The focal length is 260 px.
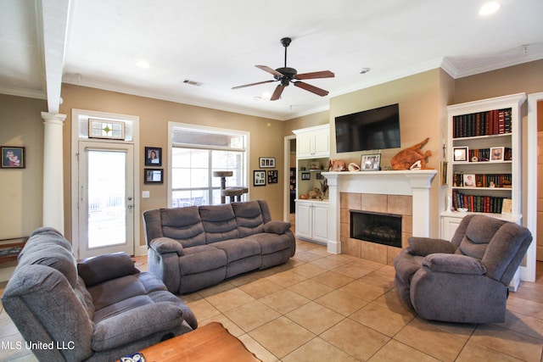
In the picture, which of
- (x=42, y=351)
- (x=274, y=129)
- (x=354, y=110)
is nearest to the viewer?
(x=42, y=351)

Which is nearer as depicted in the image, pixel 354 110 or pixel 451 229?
pixel 451 229

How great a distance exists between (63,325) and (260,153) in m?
5.48

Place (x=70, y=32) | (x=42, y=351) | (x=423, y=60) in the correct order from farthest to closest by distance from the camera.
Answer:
1. (x=423, y=60)
2. (x=70, y=32)
3. (x=42, y=351)

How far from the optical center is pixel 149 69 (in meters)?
3.89

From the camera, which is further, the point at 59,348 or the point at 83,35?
the point at 83,35

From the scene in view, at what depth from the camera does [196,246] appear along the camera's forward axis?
3.75 m

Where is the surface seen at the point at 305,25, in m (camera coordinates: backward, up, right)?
(-2.81, 1.65, 0.37)

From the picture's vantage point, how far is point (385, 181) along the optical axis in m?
4.22

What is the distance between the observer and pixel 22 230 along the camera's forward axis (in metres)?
4.03

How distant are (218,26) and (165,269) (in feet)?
9.11

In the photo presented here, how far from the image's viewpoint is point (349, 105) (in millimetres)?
4734

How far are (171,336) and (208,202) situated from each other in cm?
433

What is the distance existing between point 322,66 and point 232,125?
281cm

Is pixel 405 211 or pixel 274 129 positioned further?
pixel 274 129

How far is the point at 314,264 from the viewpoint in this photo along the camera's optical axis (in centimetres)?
427

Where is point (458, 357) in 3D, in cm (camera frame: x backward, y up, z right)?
(-211, -141, 150)

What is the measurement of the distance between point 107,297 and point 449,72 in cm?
506

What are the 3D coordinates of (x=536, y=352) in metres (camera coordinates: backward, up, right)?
(-2.16, -1.40, 2.17)

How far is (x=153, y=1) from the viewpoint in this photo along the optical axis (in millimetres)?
2400

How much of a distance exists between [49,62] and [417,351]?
4.05m

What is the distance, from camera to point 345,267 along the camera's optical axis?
414 centimetres

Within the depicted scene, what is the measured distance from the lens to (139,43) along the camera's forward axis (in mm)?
3148
